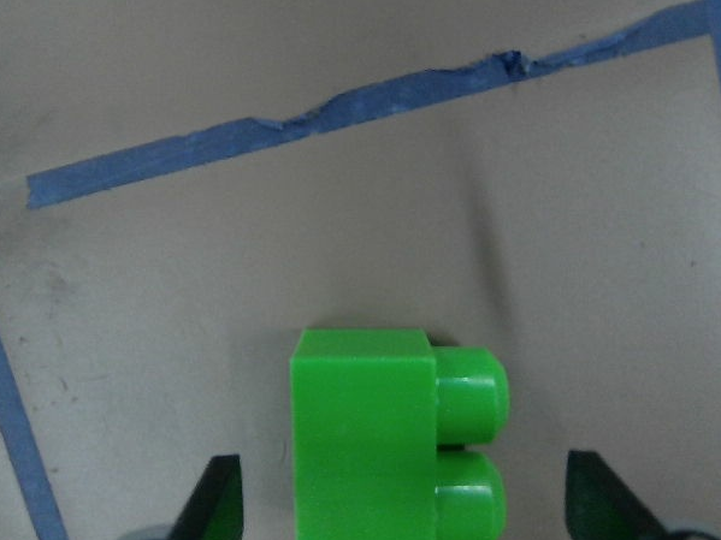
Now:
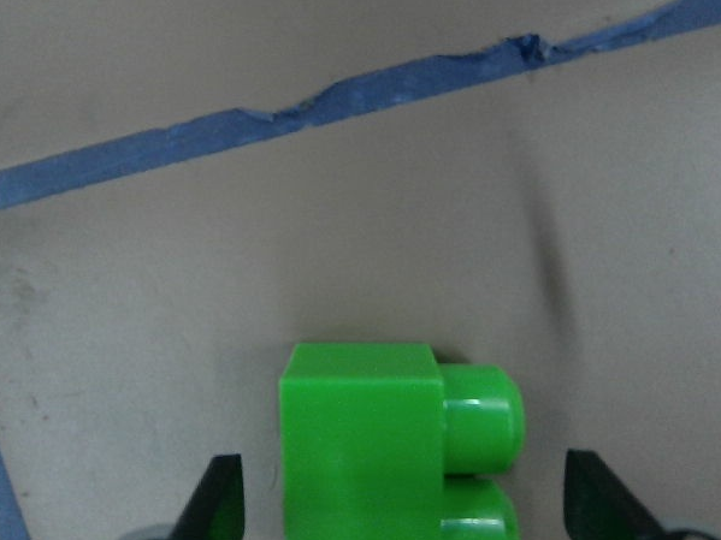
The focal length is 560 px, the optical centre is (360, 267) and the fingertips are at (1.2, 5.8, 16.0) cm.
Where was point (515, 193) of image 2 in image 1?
[501, 193]
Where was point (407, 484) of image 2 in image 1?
[405, 453]
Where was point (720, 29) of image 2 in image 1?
[682, 45]
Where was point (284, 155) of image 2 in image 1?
[292, 160]
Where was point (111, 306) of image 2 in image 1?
[134, 296]
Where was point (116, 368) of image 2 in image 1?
[139, 353]
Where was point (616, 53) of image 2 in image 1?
[590, 67]
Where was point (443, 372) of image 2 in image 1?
[436, 353]
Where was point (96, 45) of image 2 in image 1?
[122, 61]
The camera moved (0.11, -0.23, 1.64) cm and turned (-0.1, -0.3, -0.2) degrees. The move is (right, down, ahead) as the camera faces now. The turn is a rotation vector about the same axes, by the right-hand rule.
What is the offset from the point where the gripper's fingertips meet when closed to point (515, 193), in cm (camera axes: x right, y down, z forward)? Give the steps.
In image 1: (501, 193)
Lens distortion: small
With the camera's turn undone = (501, 193) rotated by (0.1, 0.3, 0.2) degrees = (504, 192)
Disparity in x = 504 − 515 = -11 px
Pixels from centre = 504 − 360 = 144 px
Depth = (focal length × move right − pixels from centre × move ahead) ÷ disparity = (560 × 0.11 − 144 × 1.64) ÷ (-11) = (61.6 − 236.16) ÷ (-11) = -174.56 ÷ (-11) = 15.9 cm
Right of the camera = (x − centre x) × depth ÷ focal length = (515 − 360) × 15.9 ÷ 560 = 4.4 cm
Down from the camera = (y − centre y) × depth ÷ focal length = (193 − 267) × 15.9 ÷ 560 = -2.1 cm
From the fingertips = (right, down, depth) − fingertips = (4.4, -2.1, 15.9) − (1.2, 5.8, 16.0) = (3.2, -7.9, -0.1) cm
If I closed now, would that point be between the fingertips? no
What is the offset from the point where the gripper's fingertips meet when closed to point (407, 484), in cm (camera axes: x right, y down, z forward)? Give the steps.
In image 1: (405, 453)
Lens distortion: small
With the camera's turn undone = (405, 453) rotated by (0.1, 0.3, 0.2) degrees = (407, 452)
Disparity in y = 452 − 484 = -32 px
Pixels from centre = 452 − 267 = 185 px
Depth = (focal length × move down − pixels from centre × move ahead) ÷ disparity = (560 × (-0.23) − 185 × 1.64) ÷ (-32) = (-128.8 − 303.4) ÷ (-32) = -432.2 ÷ (-32) = 13.5 cm
Right of the camera = (x − centre x) × depth ÷ focal length = (407 − 360) × 13.5 ÷ 560 = 1.1 cm
Down from the camera = (y − centre y) × depth ÷ focal length = (484 − 267) × 13.5 ÷ 560 = 5.2 cm
From the fingertips = (right, down, depth) − fingertips = (1.1, 5.2, 13.5) − (1.2, 5.8, 16.0) = (-0.1, -0.6, -2.5) cm
If I closed now, would that point be between the fingertips? yes
